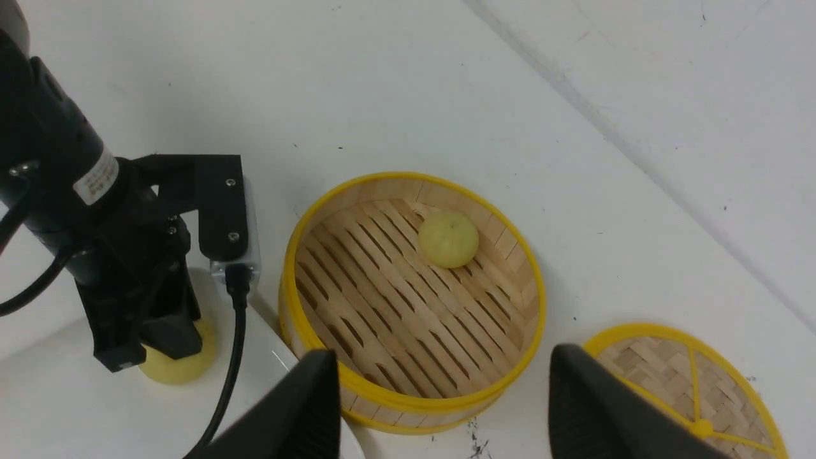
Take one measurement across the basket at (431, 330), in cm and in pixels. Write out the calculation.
Actual span ≈ 22.5 cm
Edge pixels: (325, 195), (496, 398)
Apparent span = sqrt((496 - 325)^2 + (398 - 195)^2) = 265 px
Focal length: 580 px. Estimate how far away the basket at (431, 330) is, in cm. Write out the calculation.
Distance from the camera = focal length * actual span / apparent span = 580 * 22.5 / 265 = 49.2 cm
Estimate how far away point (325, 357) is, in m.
0.110
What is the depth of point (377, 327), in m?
0.486
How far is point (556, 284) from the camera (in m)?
0.595
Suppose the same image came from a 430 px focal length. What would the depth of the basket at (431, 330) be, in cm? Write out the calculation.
Distance from the camera = focal length * actual span / apparent span = 430 * 22.5 / 265 = 36.5 cm
